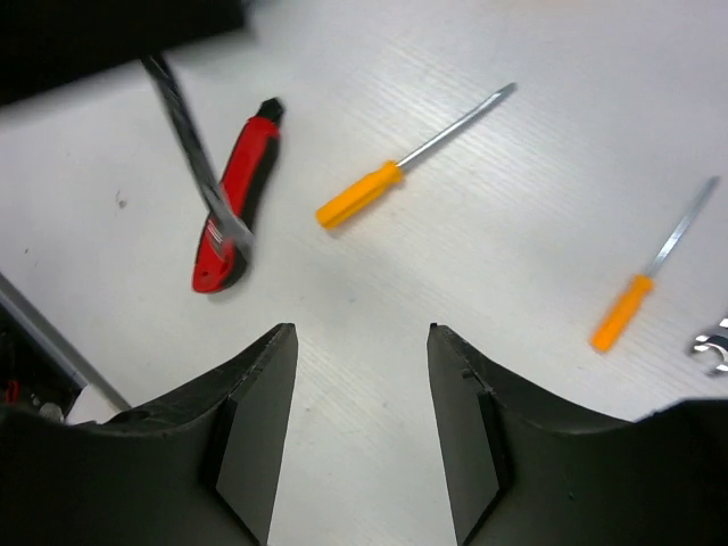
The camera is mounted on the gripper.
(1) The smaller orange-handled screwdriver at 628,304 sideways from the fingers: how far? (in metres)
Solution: right by 0.157
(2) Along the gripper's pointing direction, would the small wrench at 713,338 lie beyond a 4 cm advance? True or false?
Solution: true
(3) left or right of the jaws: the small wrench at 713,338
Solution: right
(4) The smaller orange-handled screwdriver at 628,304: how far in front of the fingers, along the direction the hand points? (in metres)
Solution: 0.076
